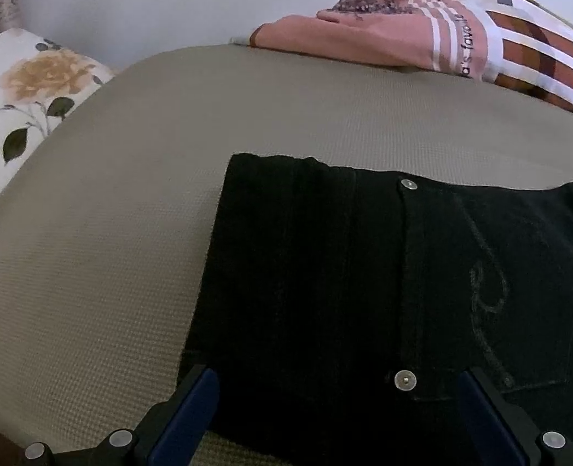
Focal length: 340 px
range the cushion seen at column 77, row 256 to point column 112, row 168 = 104 mm
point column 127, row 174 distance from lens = 278 mm
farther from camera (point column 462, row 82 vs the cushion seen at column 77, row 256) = Point column 462, row 82
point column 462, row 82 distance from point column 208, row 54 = 383 mm
